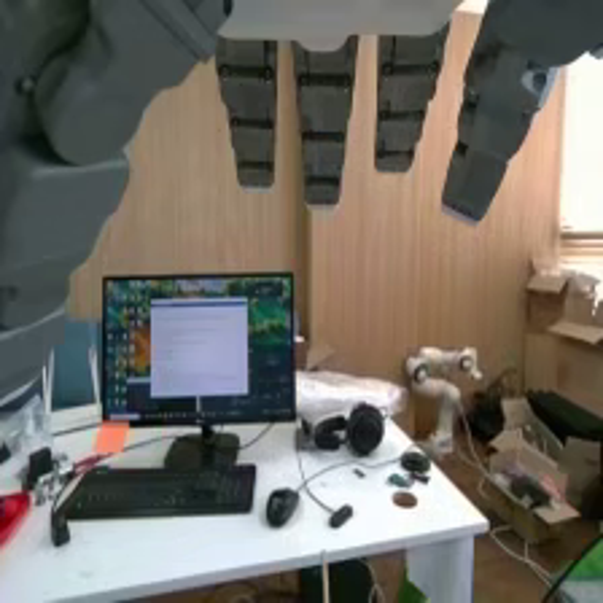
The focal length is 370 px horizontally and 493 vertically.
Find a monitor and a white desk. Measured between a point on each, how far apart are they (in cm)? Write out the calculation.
Monitor: at (200, 353), depth ≈ 103.4 cm
White desk: at (378, 539), depth ≈ 76.5 cm
Offset in the image plane ≈ 51.7 cm
Depth offset = 103.4 - 76.5 = 26.9 cm
Total distance = sqrt(offset in the image plane^2 + depth offset^2) = sqrt(51.7^2 + 26.9^2) = 58.3 cm
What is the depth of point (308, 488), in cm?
92.3
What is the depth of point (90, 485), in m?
0.90
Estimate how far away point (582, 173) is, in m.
3.09
